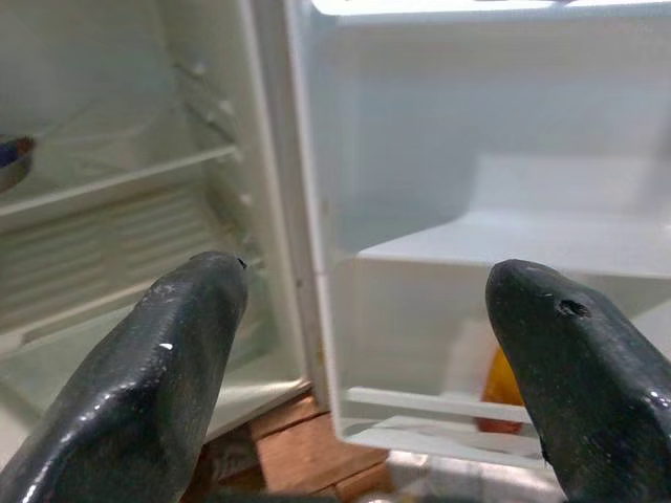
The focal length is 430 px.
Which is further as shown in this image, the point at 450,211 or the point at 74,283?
the point at 74,283

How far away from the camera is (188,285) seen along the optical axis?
75 mm

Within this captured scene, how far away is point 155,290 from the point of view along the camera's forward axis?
74 mm

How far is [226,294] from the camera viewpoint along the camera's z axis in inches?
3.50

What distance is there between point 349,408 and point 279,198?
29.0 centimetres

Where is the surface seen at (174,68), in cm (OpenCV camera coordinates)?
(-24.9, -28.5, 64.5)

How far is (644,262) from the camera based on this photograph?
36.5 cm

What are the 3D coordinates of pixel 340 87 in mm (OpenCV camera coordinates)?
(3, -132, 334)

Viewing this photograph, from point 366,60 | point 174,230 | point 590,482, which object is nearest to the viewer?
point 590,482

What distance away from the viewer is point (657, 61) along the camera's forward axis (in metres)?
0.30

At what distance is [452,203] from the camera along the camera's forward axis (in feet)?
1.38

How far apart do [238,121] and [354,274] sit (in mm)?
232

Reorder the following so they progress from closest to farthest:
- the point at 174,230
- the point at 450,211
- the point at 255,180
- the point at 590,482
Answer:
the point at 590,482, the point at 450,211, the point at 255,180, the point at 174,230

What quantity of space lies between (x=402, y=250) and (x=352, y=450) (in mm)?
430

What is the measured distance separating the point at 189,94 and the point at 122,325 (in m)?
0.64

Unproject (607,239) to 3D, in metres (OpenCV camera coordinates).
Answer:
(0.252, -0.013, 0.386)

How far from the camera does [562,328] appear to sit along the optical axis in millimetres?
71

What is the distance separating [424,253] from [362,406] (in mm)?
262

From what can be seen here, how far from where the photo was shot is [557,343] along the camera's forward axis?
73 millimetres

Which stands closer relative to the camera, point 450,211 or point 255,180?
point 450,211

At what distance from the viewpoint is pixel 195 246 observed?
618 mm
